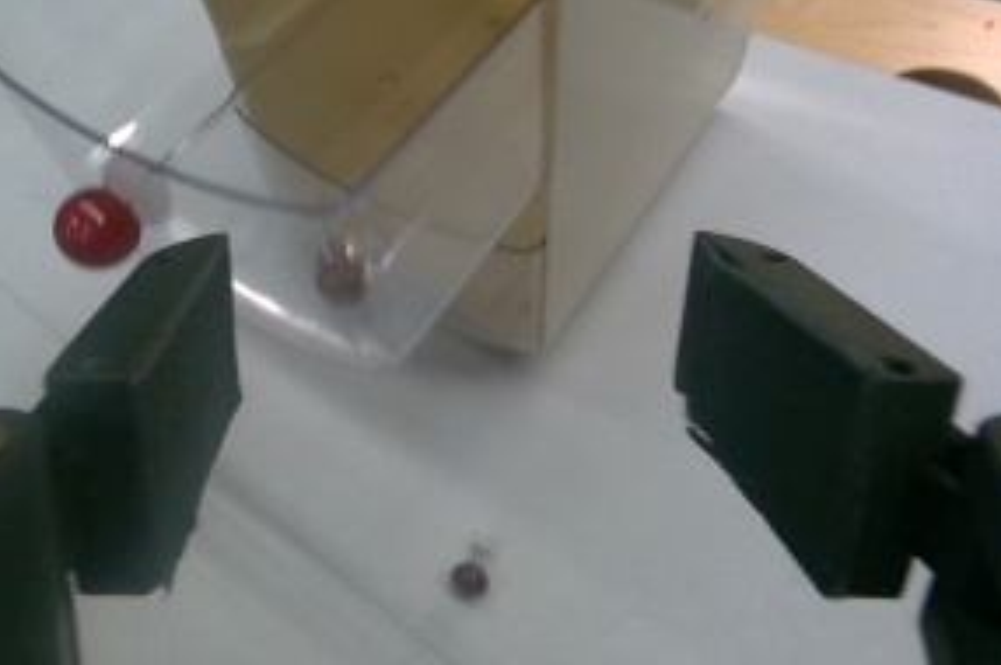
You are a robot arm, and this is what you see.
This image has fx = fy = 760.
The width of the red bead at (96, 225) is 16 mm.
